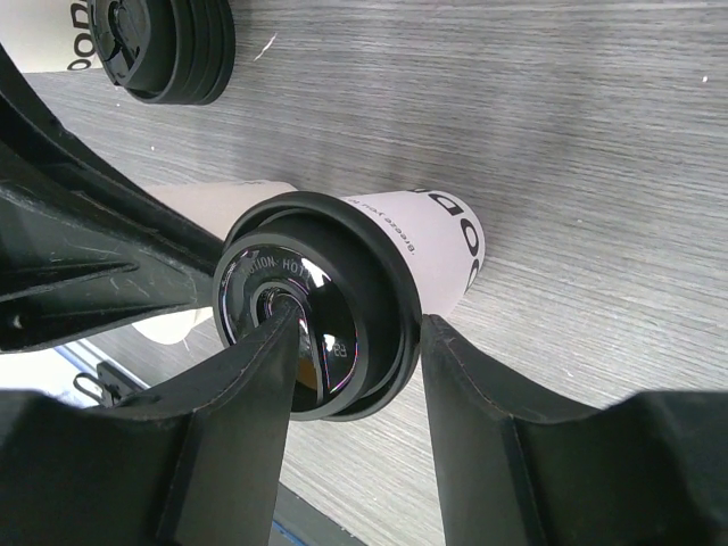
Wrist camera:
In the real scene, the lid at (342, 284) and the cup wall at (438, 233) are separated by 2.7 inches, point to point.
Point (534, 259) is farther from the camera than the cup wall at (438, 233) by 1.6 inches.
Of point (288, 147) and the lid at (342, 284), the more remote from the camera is point (288, 147).
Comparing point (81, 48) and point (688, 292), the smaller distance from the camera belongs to point (688, 292).
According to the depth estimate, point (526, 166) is 8.5 inches from the camera.
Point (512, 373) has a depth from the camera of 3.7 inches.
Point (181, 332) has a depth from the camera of 9.2 inches.
